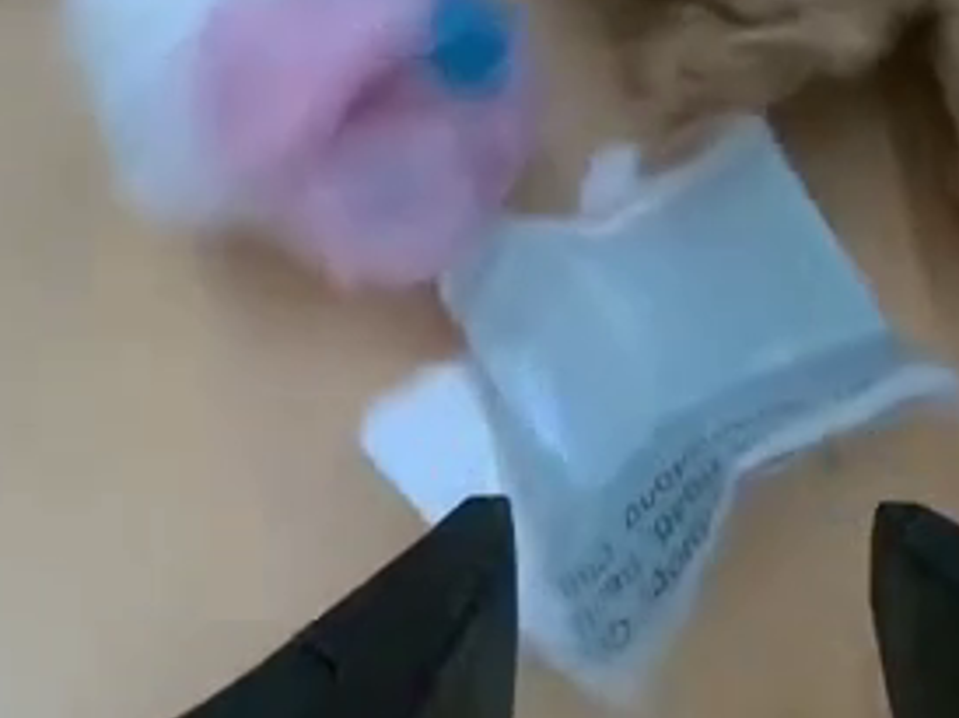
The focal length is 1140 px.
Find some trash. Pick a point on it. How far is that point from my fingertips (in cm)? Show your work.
Where the fingertips would meet: at (712, 562), depth: about 11.0 cm
Trash: at (299, 43), depth: about 11.4 cm
Forward = object depth - fingertip depth = 11.4 - 11.0 = 0.4 cm
Right of the fingertips: about -4.1 cm
Down from the fingertips: about -5.1 cm
Total distance = sqrt(forward^2 + right^2 + down^2) = sqrt(0.4^2 + (-4.1)^2 + (-5.1)^2) = 6.6 cm
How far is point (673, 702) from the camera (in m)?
0.128
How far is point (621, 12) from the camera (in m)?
0.145
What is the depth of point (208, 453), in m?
0.134
